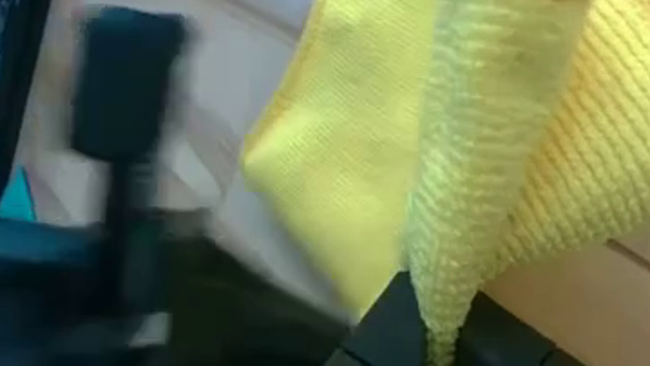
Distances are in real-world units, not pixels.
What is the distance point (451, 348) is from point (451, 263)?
0.013 metres

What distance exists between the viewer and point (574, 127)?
0.098 m

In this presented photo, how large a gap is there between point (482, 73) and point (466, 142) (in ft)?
0.035

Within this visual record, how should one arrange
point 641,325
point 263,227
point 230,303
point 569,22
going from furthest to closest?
point 263,227 → point 230,303 → point 641,325 → point 569,22

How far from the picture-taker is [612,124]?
0.314ft

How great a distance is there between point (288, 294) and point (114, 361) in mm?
56

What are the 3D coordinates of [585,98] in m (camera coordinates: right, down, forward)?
(0.044, -0.014, 0.097)

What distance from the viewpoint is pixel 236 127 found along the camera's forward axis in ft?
0.980

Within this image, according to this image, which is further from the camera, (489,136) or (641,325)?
(641,325)

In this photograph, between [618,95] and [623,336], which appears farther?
[623,336]

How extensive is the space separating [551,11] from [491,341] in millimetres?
48

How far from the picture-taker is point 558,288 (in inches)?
7.03

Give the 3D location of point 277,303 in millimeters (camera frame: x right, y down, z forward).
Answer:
(-15, 39, 194)

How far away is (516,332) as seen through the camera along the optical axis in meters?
0.077

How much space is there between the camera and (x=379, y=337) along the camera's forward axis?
0.076m

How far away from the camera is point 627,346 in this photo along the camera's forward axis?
0.163 metres

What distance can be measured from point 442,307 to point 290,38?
208 millimetres

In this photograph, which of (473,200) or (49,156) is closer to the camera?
(473,200)

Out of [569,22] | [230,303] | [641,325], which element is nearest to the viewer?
[569,22]

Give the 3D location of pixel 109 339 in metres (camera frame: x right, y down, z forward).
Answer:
(-0.061, 0.045, 0.172)

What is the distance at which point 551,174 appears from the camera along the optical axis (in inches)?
3.92

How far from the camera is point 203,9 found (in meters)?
0.327

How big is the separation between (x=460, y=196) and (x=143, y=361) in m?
0.125
